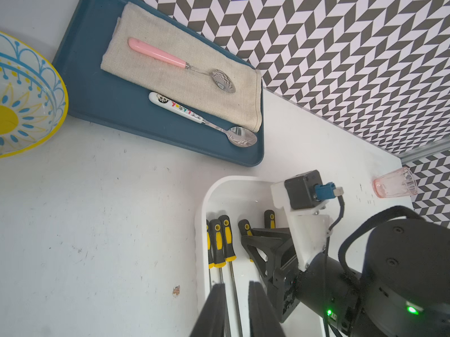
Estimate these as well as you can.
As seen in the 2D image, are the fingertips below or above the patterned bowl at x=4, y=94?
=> In the 2D image, the fingertips are below the patterned bowl at x=4, y=94.
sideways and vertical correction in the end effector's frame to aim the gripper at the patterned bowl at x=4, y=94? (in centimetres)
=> Go 25.3 cm to the left and 7.1 cm up.
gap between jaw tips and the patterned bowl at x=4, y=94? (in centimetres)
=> Close to 31.4 cm.
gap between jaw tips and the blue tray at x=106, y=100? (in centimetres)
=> Close to 29.0 cm.
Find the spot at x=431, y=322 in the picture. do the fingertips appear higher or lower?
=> In the picture, the fingertips appear higher than the spot at x=431, y=322.
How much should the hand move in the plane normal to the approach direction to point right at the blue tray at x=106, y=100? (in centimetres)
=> Aligning the claw with the blue tray at x=106, y=100 in the tool frame takes 16.9 cm to the left and 5.9 cm up.
